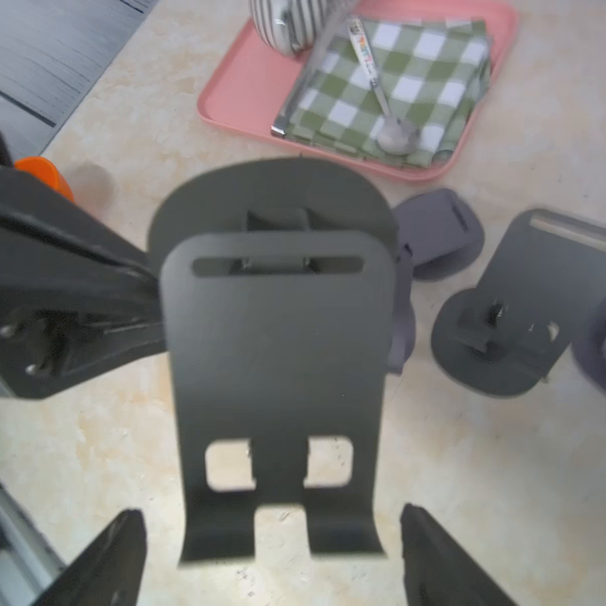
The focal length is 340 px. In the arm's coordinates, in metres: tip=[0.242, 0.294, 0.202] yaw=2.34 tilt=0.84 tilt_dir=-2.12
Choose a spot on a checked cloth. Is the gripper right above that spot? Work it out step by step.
Checked cloth: pixel (399, 67)
Going straight down, the gripper lands at: (340, 475)
Gap right in the picture ~ 0.080 m
Gap up in the picture ~ 0.357 m
Picture right, in the arm's axes = (cos(yaw), sin(yaw)) = (cos(2.34), sin(2.34)) = (-0.696, 0.718)
Picture up, in the arm's axes = (-sin(yaw), cos(yaw)) = (-0.718, -0.696)
Move = gap right * picture right + gap up * picture up = 0.080 * (-0.696, 0.718) + 0.357 * (-0.718, -0.696) = (-0.312, -0.191) m
New position = tip + move = (0.242, 0.294) + (-0.312, -0.191) = (-0.070, 0.103) m
Distance to move = sqrt((-0.312)**2 + (-0.191)**2) = 0.366 m
Lined up (within 0.02 m)? 0.366 >= 0.02, so no
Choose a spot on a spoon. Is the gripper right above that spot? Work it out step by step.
Spoon: pixel (398, 136)
Going straight down, the gripper lands at: (340, 475)
Gap right in the picture ~ 0.070 m
Gap up in the picture ~ 0.276 m
Picture right, in the arm's axes = (cos(yaw), sin(yaw)) = (cos(2.34), sin(2.34)) = (-0.696, 0.718)
Picture up, in the arm's axes = (-sin(yaw), cos(yaw)) = (-0.718, -0.696)
Move = gap right * picture right + gap up * picture up = 0.070 * (-0.696, 0.718) + 0.276 * (-0.718, -0.696) = (-0.247, -0.142) m
New position = tip + move = (0.242, 0.294) + (-0.247, -0.142) = (-0.005, 0.152) m
Distance to move = sqrt((-0.247)**2 + (-0.142)**2) = 0.285 m
Lined up (within 0.02 m)? 0.285 >= 0.02, so no
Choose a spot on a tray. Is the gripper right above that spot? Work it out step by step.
Tray: pixel (495, 79)
Going straight down, the gripper lands at: (340, 475)
Gap right in the picture ~ 0.165 m
Gap up in the picture ~ 0.333 m
Picture right, in the arm's axes = (cos(yaw), sin(yaw)) = (cos(2.34), sin(2.34)) = (-0.696, 0.718)
Picture up, in the arm's axes = (-sin(yaw), cos(yaw)) = (-0.718, -0.696)
Move = gap right * picture right + gap up * picture up = 0.165 * (-0.696, 0.718) + 0.333 * (-0.718, -0.696) = (-0.354, -0.113) m
New position = tip + move = (0.242, 0.294) + (-0.354, -0.113) = (-0.112, 0.181) m
Distance to move = sqrt((-0.354)**2 + (-0.113)**2) = 0.372 m
Lined up (within 0.02 m)? 0.372 >= 0.02, so no
